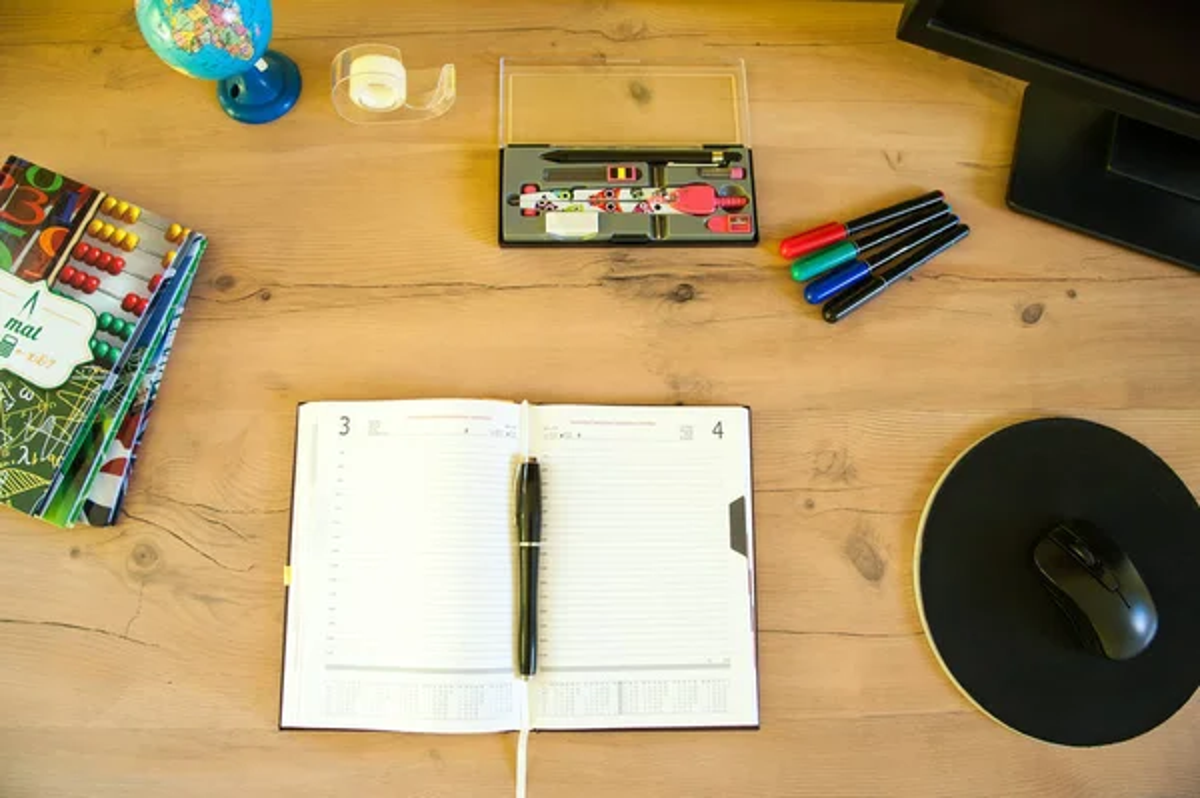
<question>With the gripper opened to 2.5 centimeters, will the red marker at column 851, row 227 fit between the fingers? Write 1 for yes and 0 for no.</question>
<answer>1</answer>
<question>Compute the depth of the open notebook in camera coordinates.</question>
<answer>Estimated at 88.3 centimeters.</answer>
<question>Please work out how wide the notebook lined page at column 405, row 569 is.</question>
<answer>Maybe 14.3 centimeters.</answer>
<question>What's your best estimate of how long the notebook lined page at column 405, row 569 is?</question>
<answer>That's around 21.0 centimeters.</answer>
